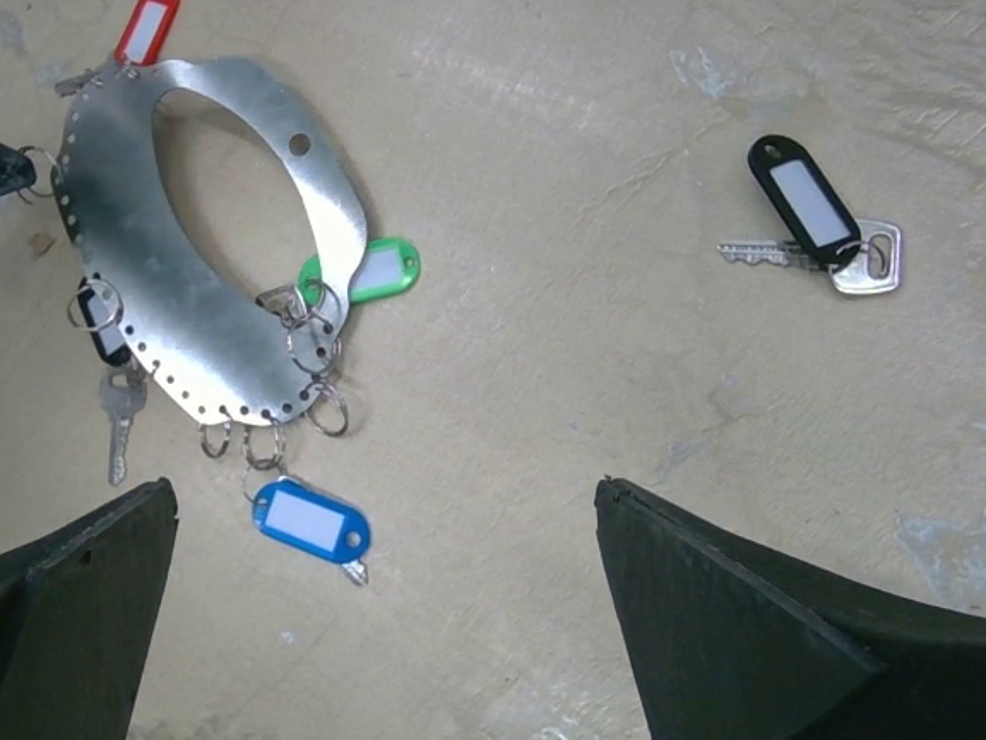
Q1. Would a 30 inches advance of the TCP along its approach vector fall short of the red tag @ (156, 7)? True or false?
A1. False.

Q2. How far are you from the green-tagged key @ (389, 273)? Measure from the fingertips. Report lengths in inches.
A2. Roughly 6.0 inches.

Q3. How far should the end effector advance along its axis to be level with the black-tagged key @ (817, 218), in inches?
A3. Roughly 4.1 inches.

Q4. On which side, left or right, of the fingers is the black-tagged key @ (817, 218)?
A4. Right.

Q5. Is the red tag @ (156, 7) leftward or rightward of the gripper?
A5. Left.

